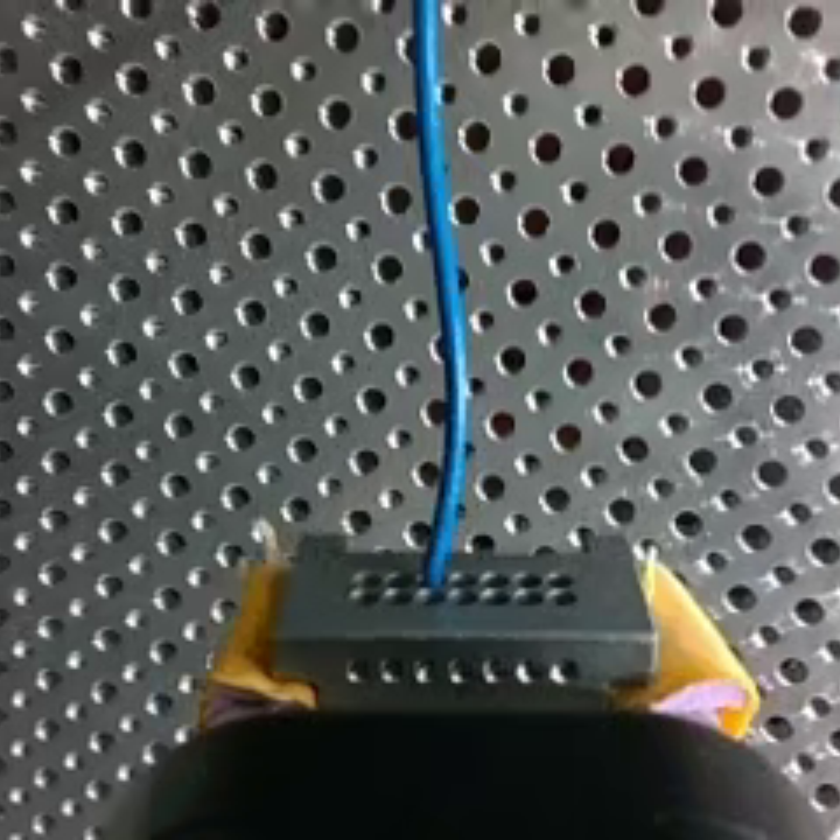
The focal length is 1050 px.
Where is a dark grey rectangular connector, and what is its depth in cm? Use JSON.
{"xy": [530, 635], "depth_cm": 11.1}
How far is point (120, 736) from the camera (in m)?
0.370
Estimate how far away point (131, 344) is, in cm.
32.9
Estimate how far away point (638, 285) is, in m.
0.299
